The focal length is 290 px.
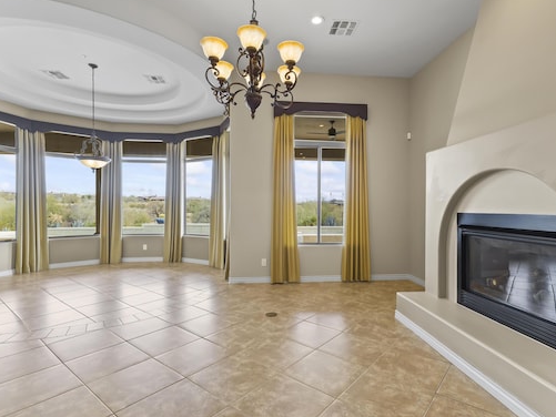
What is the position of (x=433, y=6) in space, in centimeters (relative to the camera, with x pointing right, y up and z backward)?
(175, 227, -321)

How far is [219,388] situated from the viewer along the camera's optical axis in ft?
6.79

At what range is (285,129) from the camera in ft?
15.9

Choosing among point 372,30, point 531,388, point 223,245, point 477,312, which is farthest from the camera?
point 223,245

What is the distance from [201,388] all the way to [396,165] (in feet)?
14.5

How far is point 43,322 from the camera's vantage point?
334cm

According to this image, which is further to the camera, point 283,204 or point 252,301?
point 283,204

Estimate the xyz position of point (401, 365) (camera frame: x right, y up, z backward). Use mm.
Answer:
(1021, -1298, -2340)

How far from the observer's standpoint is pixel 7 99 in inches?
216

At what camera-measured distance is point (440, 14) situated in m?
3.36

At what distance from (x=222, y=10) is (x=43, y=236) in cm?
579

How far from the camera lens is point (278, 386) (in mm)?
2086

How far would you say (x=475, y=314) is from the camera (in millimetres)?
2645

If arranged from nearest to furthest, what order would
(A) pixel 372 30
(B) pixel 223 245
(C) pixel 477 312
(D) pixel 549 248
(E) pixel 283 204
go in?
1. (D) pixel 549 248
2. (C) pixel 477 312
3. (A) pixel 372 30
4. (E) pixel 283 204
5. (B) pixel 223 245

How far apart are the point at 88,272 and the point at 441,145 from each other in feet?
22.4

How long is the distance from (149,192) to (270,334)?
5.49 meters

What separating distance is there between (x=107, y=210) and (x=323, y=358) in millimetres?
6352

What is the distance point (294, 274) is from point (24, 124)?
6054 millimetres

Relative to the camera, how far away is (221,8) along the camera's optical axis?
3.35 metres

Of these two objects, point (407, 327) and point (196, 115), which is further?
point (196, 115)

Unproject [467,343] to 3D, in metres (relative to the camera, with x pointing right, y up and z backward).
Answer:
(1.49, -1.05, -2.20)

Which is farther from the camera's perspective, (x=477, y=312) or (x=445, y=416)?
(x=477, y=312)

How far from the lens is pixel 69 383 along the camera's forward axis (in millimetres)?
2166
